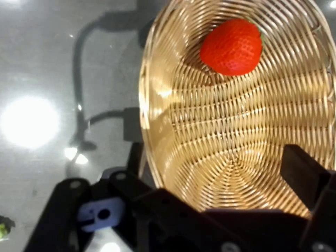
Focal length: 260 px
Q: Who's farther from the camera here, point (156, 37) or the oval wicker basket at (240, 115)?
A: The oval wicker basket at (240, 115), I'd say.
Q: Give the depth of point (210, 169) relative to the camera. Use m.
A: 0.250 m or so.
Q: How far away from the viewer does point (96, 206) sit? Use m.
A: Approximately 0.108 m.
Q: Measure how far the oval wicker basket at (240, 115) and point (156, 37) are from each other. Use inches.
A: Approximately 4.8 in.
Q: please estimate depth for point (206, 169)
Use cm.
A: Depth: 24.9 cm.
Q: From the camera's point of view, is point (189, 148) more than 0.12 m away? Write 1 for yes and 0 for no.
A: 1
